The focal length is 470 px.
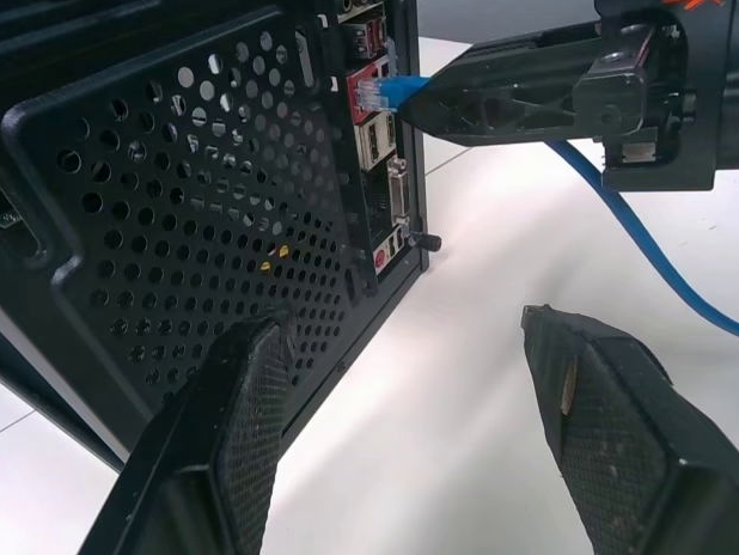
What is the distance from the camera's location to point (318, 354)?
21.7cm

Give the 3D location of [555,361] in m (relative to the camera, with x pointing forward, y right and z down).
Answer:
(0.086, 0.034, 0.015)

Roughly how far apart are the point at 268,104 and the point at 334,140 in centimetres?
3.9

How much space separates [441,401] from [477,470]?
0.130 ft

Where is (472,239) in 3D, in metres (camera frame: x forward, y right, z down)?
(0.322, 0.070, -0.026)

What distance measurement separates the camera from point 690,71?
11.3 cm

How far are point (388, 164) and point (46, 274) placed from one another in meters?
0.160

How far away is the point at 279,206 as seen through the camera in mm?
170

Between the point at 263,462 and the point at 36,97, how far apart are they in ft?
0.284

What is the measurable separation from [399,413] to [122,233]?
0.514 ft

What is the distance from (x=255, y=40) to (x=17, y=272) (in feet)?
0.296

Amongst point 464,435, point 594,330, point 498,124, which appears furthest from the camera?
point 464,435

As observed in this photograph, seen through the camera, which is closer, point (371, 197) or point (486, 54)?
point (486, 54)

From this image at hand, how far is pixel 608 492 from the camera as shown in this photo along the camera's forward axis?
67 mm

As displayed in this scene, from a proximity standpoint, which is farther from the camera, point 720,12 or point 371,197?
point 371,197

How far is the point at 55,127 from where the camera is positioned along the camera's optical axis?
0.099 metres

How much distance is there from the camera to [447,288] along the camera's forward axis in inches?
11.53

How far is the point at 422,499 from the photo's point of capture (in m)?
0.194

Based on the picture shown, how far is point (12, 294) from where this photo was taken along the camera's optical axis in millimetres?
100

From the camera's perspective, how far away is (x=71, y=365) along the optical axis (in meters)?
0.115

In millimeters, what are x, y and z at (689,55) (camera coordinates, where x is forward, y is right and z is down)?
(111, 77, -53)

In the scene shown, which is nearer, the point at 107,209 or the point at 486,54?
the point at 107,209

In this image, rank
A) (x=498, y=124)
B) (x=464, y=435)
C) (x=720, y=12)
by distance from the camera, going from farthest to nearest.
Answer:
1. (x=464, y=435)
2. (x=498, y=124)
3. (x=720, y=12)
